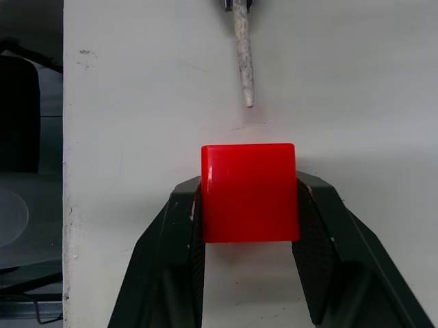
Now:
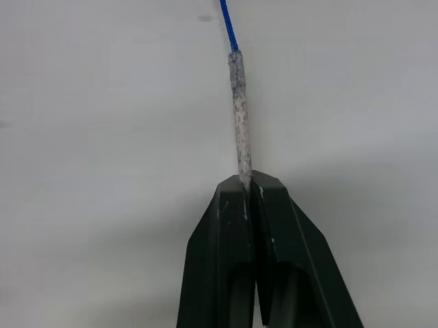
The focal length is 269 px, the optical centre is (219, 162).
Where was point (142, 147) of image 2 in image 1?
[217, 94]
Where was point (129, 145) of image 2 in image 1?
[206, 89]
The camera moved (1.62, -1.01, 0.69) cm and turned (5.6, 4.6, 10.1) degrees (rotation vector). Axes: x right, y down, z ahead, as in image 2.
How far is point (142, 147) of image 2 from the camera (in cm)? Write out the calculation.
Same point in image 1: (217, 94)
Lens distortion: small
Without the rotation = (217, 94) rotated by (-5.6, -4.6, -10.1) degrees = (186, 124)
Parallax in x = 186 − 142 = 44 px
Pixels from centre = 186 − 219 = -33 px
Depth = (focal length × move right − pixels from centre × move ahead) / parallax = (269 × 1.62 − (-33) × 0.69) / 44 = (435.78 − (-22.77)) / 44 = 458.55 / 44 = 10.4 cm
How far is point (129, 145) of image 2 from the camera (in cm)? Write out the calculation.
Same point in image 1: (206, 89)
Lens distortion: small
Without the rotation = (206, 89) rotated by (-5.6, -4.6, -10.1) degrees = (175, 121)
Parallax in x = 175 − 129 = 46 px
Pixels from centre = 175 − 219 = -44 px
Depth = (focal length × move right − pixels from centre × move ahead) / parallax = (269 × 1.62 − (-44) × 0.69) / 46 = (435.78 − (-30.36)) / 46 = 466.14 / 46 = 10.1 cm
